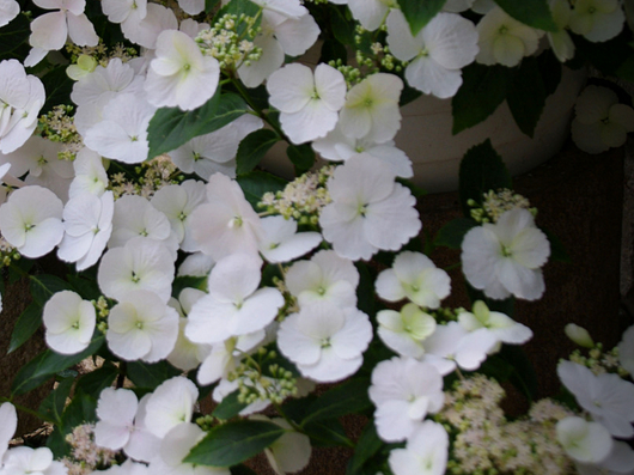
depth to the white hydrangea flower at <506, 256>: 57.4 centimeters
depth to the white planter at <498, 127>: 69.5 centimeters
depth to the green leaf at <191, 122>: 58.2 centimeters
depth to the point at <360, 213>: 55.8 centimeters
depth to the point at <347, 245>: 55.3 centimeters
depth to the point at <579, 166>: 73.4 centimeters
